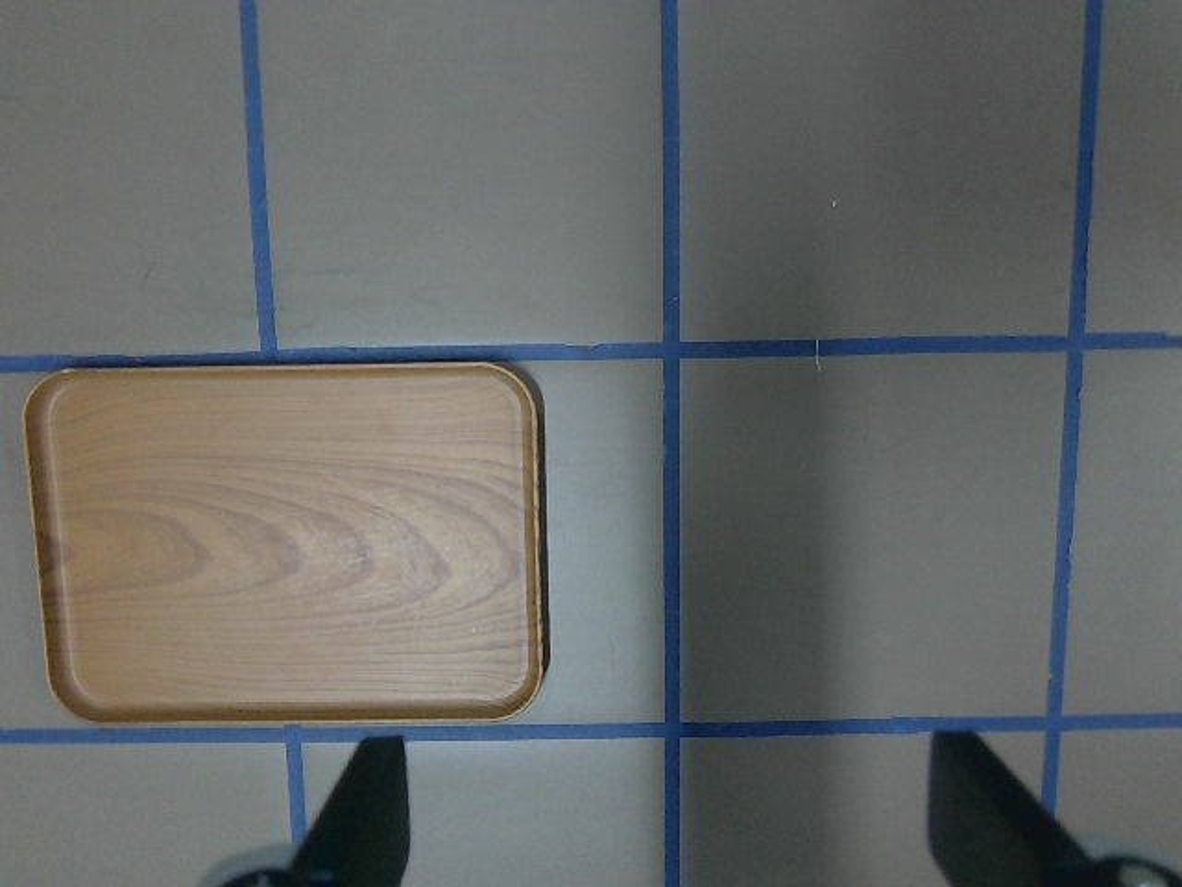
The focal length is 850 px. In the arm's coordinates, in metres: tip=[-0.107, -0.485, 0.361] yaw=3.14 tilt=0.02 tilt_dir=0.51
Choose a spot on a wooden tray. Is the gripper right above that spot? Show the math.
Wooden tray: at (277, 544)
Spot straight below the gripper: (625, 472)
Offset right in the image: about -0.215 m
Offset up in the image: about -0.043 m
Image right, in the arm's axes = (cos(yaw), sin(yaw)) = (cos(3.14), sin(3.14)) = (-1.000, 0.002)
Image up, in the arm's axes = (-sin(yaw), cos(yaw)) = (-0.002, -1.000)
Move = offset right * image right + offset up * image up = -0.215 * (-1.000, 0.002) + (-0.043) * (-0.002, -1.000) = (0.215, 0.043) m
New position = tip + move = (-0.107, -0.485) + (0.215, 0.043) = (0.108, -0.442) m
Distance to move = sqrt(0.215^2 + 0.043^2) = 0.219 m
Lined up (within 0.02 m)? 0.219 >= 0.02, so no
